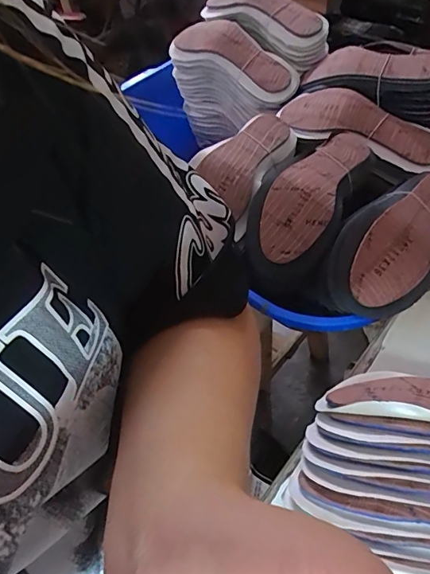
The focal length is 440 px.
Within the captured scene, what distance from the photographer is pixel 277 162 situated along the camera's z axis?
0.597 m

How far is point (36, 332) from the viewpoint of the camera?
0.635 feet

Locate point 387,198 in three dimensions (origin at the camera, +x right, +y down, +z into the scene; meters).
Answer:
(0.201, -0.103, 0.517)

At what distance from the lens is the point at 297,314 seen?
0.495m

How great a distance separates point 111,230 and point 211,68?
22.32 inches

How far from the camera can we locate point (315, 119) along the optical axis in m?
0.619

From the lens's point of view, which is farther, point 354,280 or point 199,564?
point 354,280

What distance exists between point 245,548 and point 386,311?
0.408 meters

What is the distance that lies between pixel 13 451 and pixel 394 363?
37.4 cm

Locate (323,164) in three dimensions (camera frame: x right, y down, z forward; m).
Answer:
(0.133, -0.151, 0.548)

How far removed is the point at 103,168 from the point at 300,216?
31.0 centimetres

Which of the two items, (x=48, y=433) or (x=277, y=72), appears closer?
(x=48, y=433)

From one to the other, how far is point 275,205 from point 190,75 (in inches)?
14.87

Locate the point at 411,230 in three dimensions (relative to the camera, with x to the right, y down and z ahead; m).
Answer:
(0.216, -0.062, 0.488)

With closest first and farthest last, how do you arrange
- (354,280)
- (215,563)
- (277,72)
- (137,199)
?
(215,563) → (137,199) → (354,280) → (277,72)

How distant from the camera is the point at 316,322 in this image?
0.493m

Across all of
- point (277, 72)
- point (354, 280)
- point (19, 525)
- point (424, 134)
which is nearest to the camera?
point (19, 525)

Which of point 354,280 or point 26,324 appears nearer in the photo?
point 26,324

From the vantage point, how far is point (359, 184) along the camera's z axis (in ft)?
2.069

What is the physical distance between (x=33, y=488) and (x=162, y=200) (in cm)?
16.8

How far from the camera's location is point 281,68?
0.675m

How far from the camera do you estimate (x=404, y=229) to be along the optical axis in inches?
19.13

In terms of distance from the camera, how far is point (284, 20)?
2.268ft
